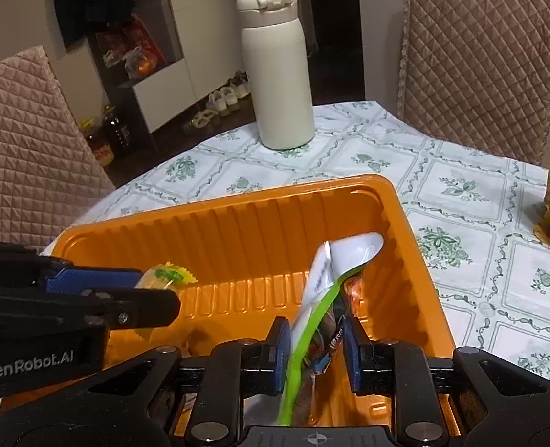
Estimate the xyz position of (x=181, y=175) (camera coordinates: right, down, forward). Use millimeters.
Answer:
(-109, -56, 416)

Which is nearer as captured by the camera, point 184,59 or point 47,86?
point 47,86

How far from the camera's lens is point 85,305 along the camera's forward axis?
11.2 cm

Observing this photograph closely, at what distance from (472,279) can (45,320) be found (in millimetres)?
266

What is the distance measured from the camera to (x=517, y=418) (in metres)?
0.05

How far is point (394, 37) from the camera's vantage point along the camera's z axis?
3.414 feet

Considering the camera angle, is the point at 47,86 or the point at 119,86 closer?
the point at 47,86

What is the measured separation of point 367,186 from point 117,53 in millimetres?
2240

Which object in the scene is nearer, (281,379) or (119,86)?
(281,379)

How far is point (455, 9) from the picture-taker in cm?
69.7

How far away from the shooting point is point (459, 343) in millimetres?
212

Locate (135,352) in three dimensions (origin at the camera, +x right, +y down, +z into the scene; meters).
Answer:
(-0.110, 0.098, 0.256)

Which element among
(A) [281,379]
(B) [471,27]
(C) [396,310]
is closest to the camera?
(A) [281,379]

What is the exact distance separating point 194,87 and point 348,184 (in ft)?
6.99

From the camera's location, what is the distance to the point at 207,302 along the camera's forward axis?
0.28m

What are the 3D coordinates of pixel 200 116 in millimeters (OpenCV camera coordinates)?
(-455, -635, 2094)

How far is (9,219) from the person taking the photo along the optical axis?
0.71m

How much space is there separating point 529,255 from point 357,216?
0.15 metres

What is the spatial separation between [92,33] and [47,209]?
1.56m

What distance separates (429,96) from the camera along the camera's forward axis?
87.9cm

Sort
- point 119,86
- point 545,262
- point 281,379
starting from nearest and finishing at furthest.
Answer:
1. point 281,379
2. point 545,262
3. point 119,86

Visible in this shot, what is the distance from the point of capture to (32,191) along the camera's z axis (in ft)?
2.47

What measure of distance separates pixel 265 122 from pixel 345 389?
0.987 feet
